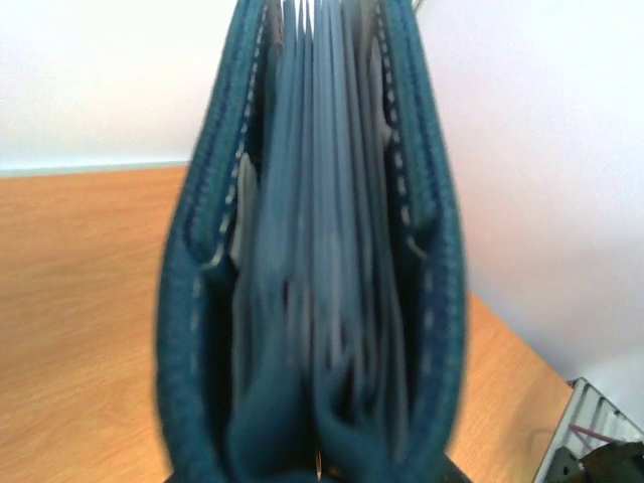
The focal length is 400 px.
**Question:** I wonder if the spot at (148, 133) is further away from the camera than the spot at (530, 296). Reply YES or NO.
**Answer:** NO.

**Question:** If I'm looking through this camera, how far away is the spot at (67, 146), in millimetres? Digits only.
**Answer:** 571

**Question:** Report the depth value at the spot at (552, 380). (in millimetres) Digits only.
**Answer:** 696

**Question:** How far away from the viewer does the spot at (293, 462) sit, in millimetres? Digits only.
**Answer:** 53

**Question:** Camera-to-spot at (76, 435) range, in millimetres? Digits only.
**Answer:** 344

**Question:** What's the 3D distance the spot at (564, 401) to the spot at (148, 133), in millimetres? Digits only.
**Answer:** 832

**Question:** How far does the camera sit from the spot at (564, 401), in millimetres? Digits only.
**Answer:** 667

